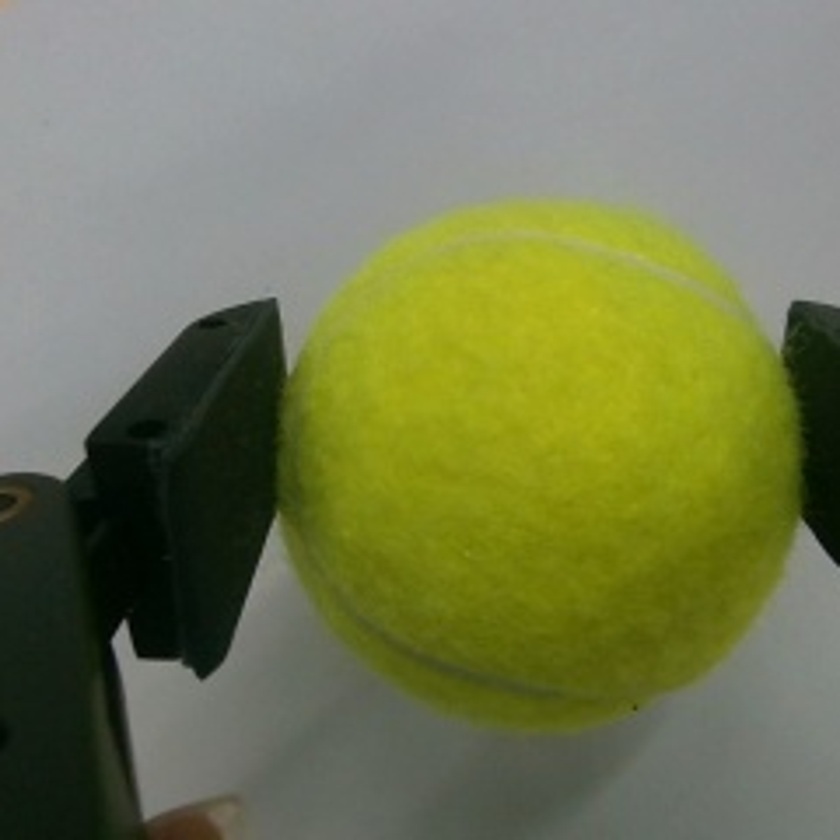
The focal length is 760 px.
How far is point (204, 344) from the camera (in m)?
0.095
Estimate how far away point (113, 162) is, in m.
0.178
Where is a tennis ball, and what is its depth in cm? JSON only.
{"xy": [540, 463], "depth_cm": 8.6}
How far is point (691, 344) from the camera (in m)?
0.092
